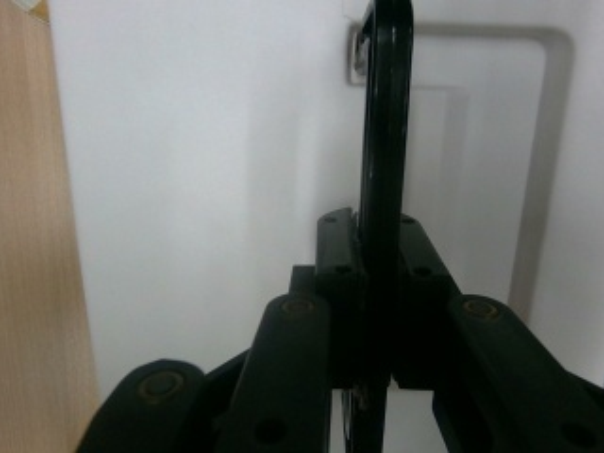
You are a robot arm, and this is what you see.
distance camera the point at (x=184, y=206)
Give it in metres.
Maybe 0.157 metres.
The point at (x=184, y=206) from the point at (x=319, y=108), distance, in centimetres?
About 6.3 centimetres, straight-line.
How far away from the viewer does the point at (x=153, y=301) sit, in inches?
The point at (x=153, y=301) sits about 6.6 inches away.
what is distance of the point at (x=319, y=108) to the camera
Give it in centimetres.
Somewhere near 13.9 centimetres.
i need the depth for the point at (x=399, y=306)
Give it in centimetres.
Approximately 7.9 centimetres.
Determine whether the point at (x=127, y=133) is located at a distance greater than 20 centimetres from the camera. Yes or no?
No.
